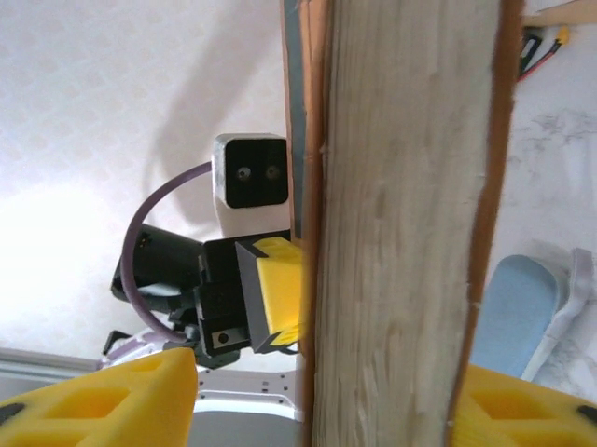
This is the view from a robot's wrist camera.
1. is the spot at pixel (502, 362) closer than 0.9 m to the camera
Yes.
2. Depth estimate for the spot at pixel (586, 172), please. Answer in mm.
Estimated at 359 mm.
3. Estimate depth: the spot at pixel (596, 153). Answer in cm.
It's about 35.4 cm away.
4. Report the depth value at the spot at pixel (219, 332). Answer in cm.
It's roughly 20.9 cm from the lens.
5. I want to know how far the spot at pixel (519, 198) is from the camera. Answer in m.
Looks like 0.434 m.
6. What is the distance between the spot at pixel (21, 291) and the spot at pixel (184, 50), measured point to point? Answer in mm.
It comes to 592 mm.
